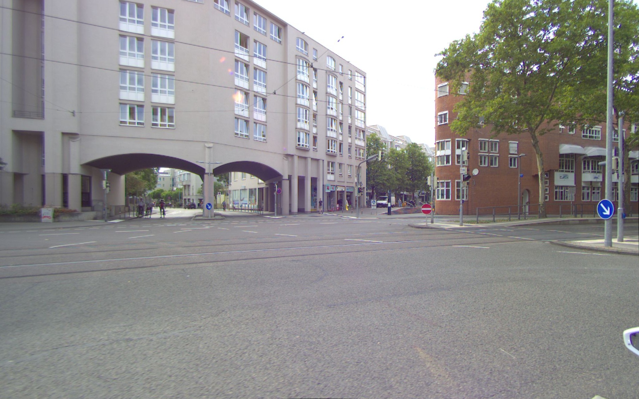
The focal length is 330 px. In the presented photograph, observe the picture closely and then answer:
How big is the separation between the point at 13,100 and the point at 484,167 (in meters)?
47.0

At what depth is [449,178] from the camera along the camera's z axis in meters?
40.3

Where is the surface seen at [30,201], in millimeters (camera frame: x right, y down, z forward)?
(-23160, -45, 26033)

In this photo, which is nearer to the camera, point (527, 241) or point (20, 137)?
point (527, 241)

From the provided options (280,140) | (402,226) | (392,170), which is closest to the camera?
(402,226)

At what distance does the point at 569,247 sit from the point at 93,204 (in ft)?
109

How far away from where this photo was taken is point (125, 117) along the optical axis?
27034mm

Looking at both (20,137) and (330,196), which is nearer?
(20,137)

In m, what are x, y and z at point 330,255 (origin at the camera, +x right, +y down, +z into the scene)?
(0.23, 1.35, 8.66)

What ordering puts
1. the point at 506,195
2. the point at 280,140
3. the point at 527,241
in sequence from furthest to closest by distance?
the point at 506,195, the point at 280,140, the point at 527,241

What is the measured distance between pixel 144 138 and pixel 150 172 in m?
43.4

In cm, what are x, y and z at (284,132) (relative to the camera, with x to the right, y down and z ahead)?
(-414, -740, 3656)

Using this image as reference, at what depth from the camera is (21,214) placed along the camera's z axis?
76.6 ft

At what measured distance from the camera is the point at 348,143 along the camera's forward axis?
1861 inches

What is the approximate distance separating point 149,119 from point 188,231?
54.3ft

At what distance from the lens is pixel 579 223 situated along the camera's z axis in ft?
67.1

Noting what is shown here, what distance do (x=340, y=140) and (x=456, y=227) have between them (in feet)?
99.1

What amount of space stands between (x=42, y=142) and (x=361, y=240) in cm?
2939

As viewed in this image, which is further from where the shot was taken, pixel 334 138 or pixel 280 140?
pixel 334 138

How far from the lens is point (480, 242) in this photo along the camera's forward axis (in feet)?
36.2

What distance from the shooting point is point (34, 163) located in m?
26.1

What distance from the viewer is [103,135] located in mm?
26385

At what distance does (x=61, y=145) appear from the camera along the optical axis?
25.3 meters
